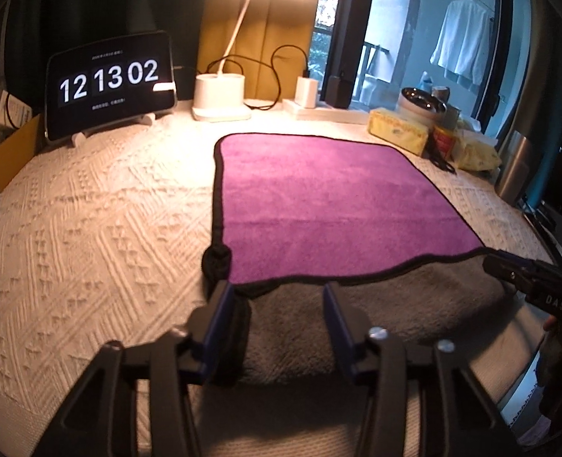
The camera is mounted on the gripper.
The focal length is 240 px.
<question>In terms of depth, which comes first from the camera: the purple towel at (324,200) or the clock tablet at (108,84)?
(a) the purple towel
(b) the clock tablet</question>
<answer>a</answer>
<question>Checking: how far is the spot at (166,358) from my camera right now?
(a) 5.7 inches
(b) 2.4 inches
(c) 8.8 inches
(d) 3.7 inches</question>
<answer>b</answer>
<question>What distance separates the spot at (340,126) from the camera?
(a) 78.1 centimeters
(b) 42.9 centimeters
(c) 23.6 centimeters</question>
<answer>b</answer>
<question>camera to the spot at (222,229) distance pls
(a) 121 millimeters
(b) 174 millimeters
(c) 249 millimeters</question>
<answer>b</answer>
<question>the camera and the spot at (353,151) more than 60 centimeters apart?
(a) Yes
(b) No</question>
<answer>b</answer>
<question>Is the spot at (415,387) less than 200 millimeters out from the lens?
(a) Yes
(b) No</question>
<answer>a</answer>
